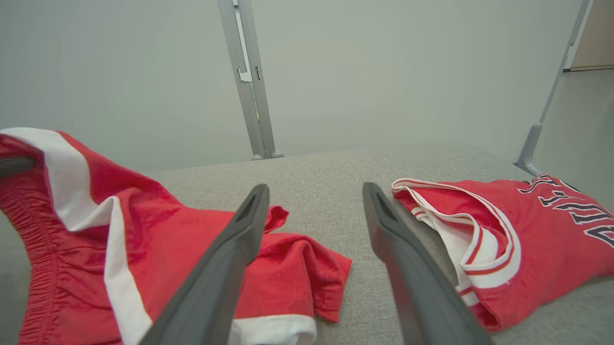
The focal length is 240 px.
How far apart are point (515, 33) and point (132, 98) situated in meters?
1.124

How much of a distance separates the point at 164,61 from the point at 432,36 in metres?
0.736

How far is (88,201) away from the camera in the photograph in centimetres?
20.4

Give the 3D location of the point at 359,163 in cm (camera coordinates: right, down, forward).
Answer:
(9.0, -1.4, 40.3)

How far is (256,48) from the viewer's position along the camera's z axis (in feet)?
2.062

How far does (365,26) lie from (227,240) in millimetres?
710

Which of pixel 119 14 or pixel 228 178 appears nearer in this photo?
pixel 228 178

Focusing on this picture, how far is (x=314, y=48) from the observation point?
2.101 ft

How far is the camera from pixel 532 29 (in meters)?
0.659

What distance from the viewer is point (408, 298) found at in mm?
62

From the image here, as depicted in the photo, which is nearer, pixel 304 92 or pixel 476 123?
pixel 304 92

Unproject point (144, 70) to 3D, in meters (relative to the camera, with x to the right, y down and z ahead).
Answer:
(-0.434, -0.270, 0.620)

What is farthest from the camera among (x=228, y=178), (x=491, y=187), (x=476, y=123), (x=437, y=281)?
(x=476, y=123)

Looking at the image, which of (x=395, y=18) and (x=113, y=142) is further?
(x=113, y=142)

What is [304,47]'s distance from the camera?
2.091 feet

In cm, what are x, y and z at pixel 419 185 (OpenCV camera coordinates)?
(13.5, 1.6, 27.9)

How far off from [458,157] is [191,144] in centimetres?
70.2

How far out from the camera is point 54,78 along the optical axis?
601 mm

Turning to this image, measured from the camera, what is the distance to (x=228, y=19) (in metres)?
0.587

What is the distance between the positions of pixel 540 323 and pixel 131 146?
918mm

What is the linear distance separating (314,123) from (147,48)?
49.0cm

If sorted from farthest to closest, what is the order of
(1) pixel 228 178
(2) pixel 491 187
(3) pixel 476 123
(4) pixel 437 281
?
(3) pixel 476 123 > (1) pixel 228 178 > (2) pixel 491 187 > (4) pixel 437 281

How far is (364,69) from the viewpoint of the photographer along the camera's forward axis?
67.6 centimetres
